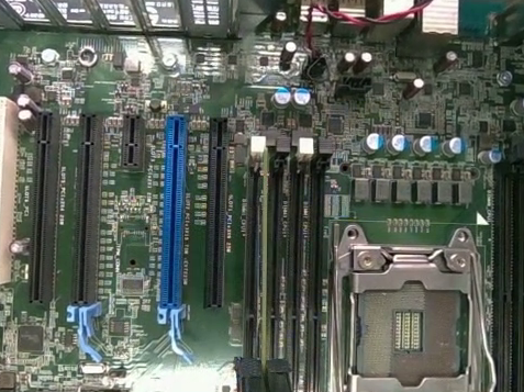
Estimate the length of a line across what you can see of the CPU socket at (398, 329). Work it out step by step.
True size ≈ 7.7 cm
Edges: (330, 328), (487, 332)
Size in pixels = √((487 − 330)² + (332 − 328)²) = 157 px
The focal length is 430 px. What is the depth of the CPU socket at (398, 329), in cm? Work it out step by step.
Depth = focal length × true size / size in pixels = 430 × 7.7 / 157 = 21.1 cm
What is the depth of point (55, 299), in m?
0.206
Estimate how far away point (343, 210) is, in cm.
21.4
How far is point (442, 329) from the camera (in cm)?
21.1
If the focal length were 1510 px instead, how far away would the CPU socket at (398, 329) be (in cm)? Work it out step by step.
Depth = focal length × true size / size in pixels = 1510 × 7.7 / 157 = 74.1 cm
